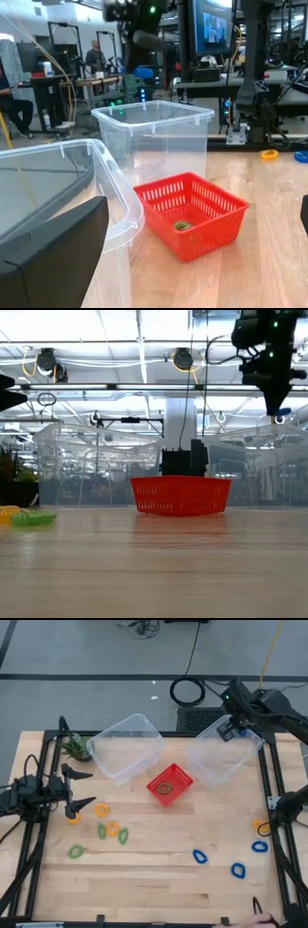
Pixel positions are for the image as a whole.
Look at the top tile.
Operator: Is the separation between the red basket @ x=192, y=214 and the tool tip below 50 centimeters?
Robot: yep
